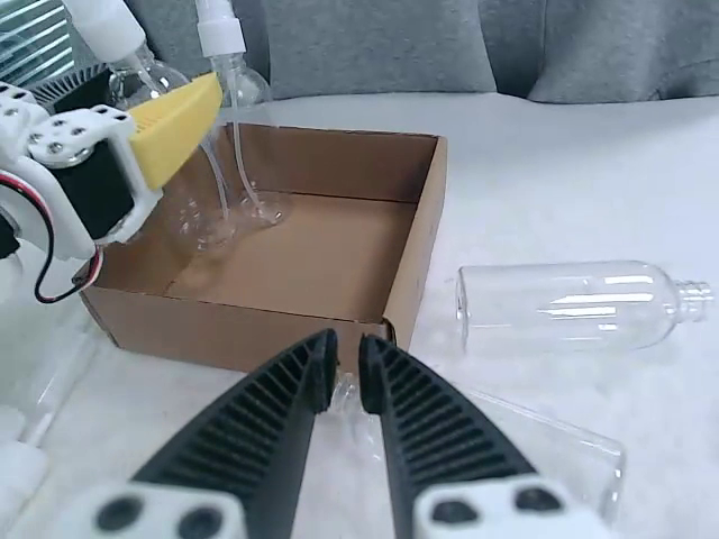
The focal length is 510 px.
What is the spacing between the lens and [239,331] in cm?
24.4

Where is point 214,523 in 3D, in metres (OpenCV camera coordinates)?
(-0.022, 0.035, 0.071)

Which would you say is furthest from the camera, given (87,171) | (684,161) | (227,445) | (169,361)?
(684,161)

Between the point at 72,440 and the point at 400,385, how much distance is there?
0.210 m

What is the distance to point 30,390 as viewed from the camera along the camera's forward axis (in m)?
0.268

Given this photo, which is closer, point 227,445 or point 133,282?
point 227,445

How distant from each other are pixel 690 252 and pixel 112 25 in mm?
348

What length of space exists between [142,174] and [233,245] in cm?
15.1

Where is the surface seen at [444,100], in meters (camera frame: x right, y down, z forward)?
(0.073, -0.164, 0.491)

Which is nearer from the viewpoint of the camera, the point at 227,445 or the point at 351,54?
the point at 227,445

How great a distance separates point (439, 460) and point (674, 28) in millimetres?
495

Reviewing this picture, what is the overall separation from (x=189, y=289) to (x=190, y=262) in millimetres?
24

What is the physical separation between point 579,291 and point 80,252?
25.5cm

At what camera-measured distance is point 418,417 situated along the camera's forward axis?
0.101m

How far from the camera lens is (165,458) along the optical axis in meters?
0.086

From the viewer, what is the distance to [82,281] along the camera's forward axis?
0.242 meters

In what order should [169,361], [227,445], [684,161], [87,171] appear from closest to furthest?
[227,445] → [87,171] → [169,361] → [684,161]

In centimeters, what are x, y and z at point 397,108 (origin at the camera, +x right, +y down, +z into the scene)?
(2.7, -15.4, 48.2)

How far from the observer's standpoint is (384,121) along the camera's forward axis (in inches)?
18.41

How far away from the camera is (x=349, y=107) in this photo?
0.489 metres

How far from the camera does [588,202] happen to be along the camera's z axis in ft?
1.206

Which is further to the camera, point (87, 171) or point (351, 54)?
point (351, 54)

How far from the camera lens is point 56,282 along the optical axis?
33.5 cm
